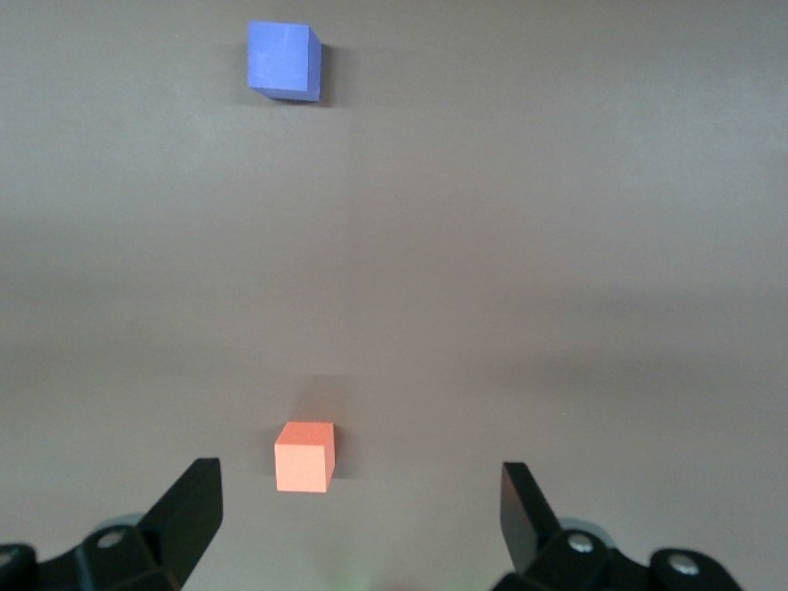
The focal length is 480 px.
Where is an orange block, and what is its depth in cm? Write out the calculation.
Position in the image: (304, 457)
Edges: (305, 421), (305, 491)
Apparent span = 491 − 421 = 70 px
Real span ≈ 8.4 cm
Depth = focal length × real span ÷ apparent span = 480 × 8.4 ÷ 70 = 57.6 cm
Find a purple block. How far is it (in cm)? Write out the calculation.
Position in the image: (285, 58)
Edges: (248, 62), (321, 62)
Apparent span = 321 − 248 = 73 px
Real span ≈ 7.6 cm
Depth = focal length × real span ÷ apparent span = 480 × 7.6 ÷ 73 = 50.0 cm
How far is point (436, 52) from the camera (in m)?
0.509
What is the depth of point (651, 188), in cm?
53.1
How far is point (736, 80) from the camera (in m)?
0.502
